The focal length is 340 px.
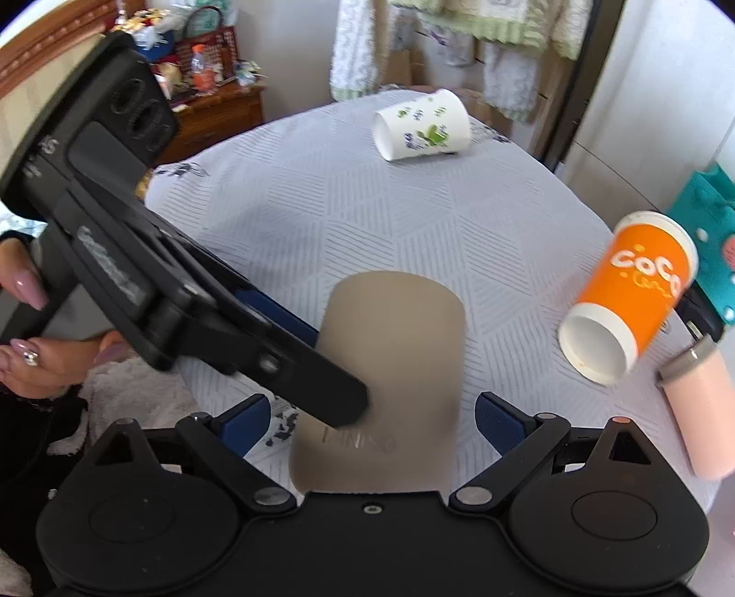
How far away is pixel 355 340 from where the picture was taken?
0.12m

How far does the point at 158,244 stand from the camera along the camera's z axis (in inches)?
3.23

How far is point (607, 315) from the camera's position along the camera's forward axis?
0.566 ft

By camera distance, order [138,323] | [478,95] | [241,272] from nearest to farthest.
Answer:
[138,323], [241,272], [478,95]

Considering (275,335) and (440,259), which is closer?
(275,335)

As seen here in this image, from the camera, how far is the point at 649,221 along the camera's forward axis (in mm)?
196

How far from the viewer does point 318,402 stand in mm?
103

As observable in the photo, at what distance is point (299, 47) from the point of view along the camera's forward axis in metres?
1.03

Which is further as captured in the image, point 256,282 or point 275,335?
point 256,282

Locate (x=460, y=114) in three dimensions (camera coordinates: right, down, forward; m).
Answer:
(0.086, -0.196, 0.273)

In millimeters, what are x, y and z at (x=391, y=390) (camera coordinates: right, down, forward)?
(7, 24, 115)

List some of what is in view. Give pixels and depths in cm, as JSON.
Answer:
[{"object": "white flowered cup", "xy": [423, 126], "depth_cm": 27.4}]

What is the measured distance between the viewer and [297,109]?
1.28m

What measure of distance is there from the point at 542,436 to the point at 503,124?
1.22m

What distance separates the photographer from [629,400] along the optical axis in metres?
0.20

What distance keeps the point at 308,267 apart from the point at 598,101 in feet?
2.93

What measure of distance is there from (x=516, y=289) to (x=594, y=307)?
71mm

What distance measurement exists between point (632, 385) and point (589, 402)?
0.169ft
